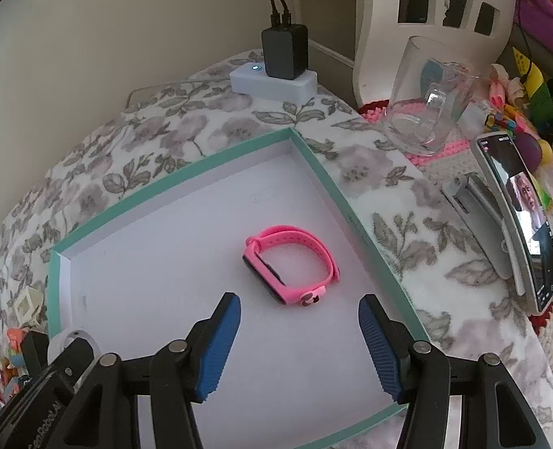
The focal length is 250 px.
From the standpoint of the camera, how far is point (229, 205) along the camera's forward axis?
0.715ft

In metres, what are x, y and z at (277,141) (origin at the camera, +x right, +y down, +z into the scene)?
(0.000, -0.076, 0.223)

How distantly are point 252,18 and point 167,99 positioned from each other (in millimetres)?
235

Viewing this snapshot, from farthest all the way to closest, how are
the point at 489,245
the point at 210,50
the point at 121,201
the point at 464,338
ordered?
the point at 210,50
the point at 121,201
the point at 489,245
the point at 464,338

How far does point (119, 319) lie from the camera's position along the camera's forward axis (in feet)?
0.586

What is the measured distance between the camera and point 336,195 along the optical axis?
0.602ft

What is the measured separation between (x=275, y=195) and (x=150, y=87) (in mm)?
372

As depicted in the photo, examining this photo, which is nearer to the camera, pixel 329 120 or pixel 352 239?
pixel 352 239

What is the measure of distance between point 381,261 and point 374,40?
239 mm

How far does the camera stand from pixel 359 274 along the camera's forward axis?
0.561ft

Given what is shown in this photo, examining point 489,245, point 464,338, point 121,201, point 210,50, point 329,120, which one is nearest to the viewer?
point 464,338

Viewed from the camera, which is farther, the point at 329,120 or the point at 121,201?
the point at 329,120

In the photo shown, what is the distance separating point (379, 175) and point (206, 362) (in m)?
0.206

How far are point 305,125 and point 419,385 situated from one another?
263 millimetres

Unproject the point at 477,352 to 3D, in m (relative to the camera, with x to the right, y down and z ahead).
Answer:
(0.148, 0.096, 0.124)

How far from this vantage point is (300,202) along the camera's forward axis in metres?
0.210

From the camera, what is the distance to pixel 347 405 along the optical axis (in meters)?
0.128

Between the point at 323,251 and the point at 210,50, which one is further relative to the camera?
the point at 210,50

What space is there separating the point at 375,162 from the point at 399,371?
0.204 m

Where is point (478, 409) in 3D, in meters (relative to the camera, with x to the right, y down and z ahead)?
(0.057, 0.054, 0.039)

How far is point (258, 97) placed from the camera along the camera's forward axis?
0.305 m

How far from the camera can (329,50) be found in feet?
1.163

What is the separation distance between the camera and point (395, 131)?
247mm
